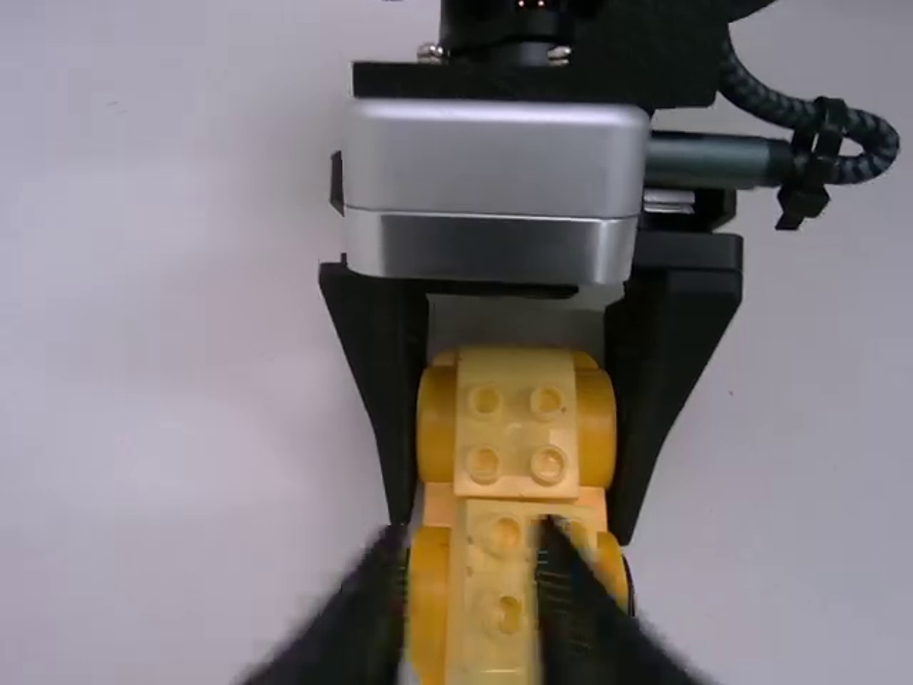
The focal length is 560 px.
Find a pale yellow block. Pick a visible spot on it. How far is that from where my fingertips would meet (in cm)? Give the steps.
Where the fingertips would meet: at (471, 550), depth ≈ 9.5 cm
Pale yellow block: at (515, 450), depth ≈ 14.4 cm
Ahead = object depth - fingertip depth = 14.4 - 9.5 = 4.9 cm
Right of the fingertips ≈ 1.2 cm
Down from the fingertips ≈ -0.8 cm
Total distance = √(ahead² + right² + down²) = √(4.9² + 1.2² + (-0.8)²) = 5.1 cm
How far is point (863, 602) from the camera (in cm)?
16.2
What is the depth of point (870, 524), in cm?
17.2
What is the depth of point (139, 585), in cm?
17.0
